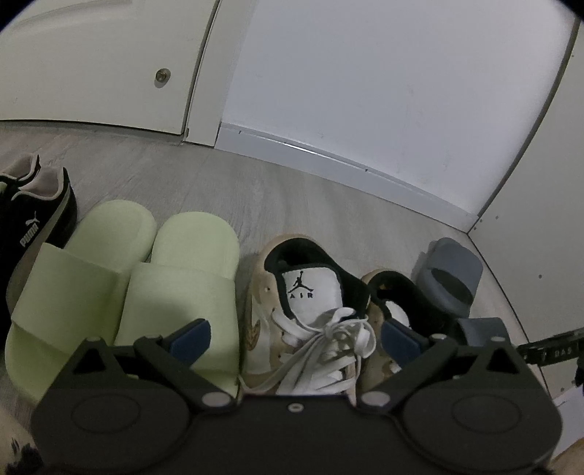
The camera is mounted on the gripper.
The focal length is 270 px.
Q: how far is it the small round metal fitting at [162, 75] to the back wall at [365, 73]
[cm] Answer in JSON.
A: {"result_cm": 38}
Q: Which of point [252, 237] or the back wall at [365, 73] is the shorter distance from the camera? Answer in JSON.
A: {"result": "point [252, 237]"}
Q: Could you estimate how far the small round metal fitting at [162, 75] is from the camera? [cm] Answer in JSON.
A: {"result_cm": 38}
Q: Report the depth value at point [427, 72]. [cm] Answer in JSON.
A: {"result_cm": 41}
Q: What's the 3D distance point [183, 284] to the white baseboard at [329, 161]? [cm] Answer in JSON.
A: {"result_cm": 43}
